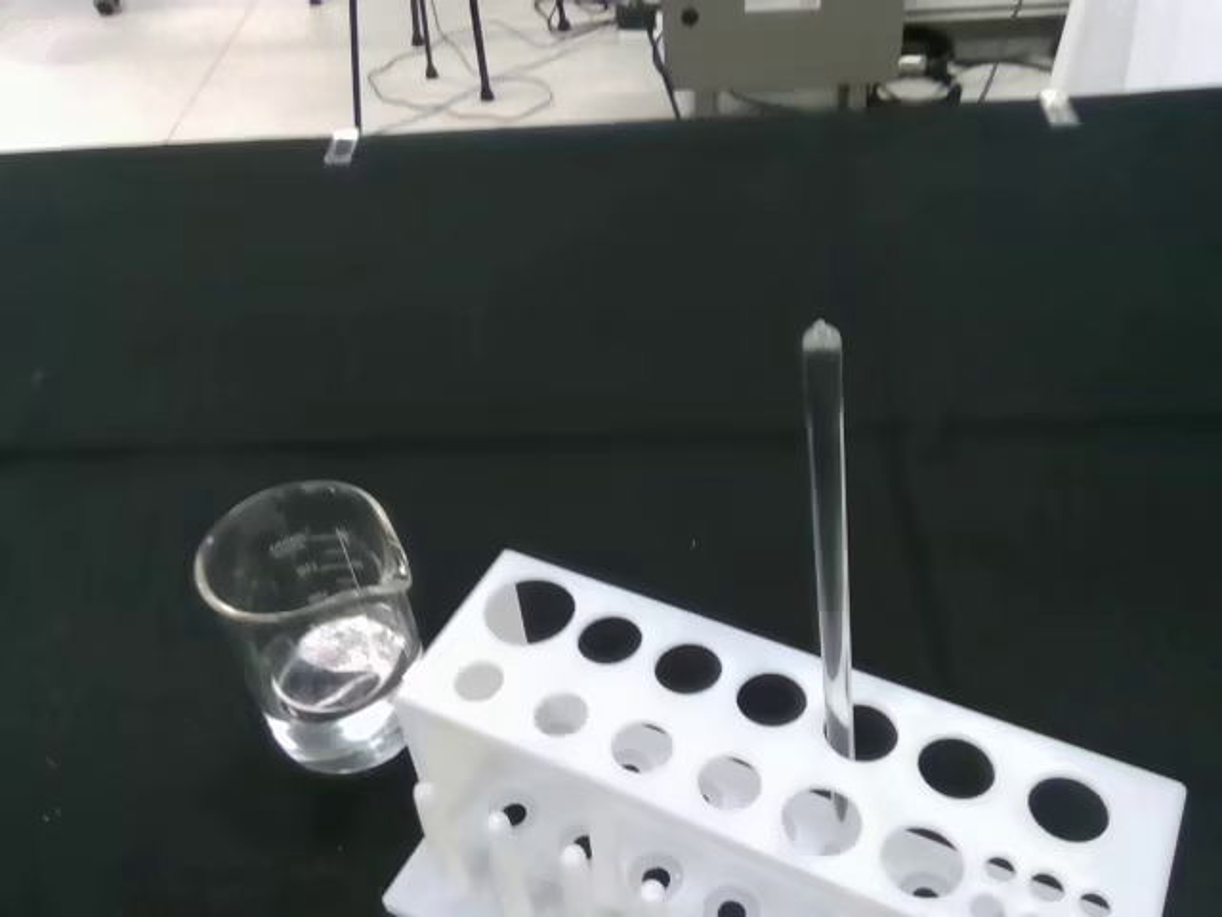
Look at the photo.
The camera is 39.1 cm above the table.
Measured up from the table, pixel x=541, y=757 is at 8.8 cm.
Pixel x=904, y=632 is 0.0 cm above the table.
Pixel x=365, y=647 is 6.2 cm above the table.
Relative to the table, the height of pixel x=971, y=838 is 9.0 cm.
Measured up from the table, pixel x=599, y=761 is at 8.9 cm.
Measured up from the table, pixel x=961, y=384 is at 0.0 cm.
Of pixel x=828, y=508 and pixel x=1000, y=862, pixel x=828, y=508 is higher.
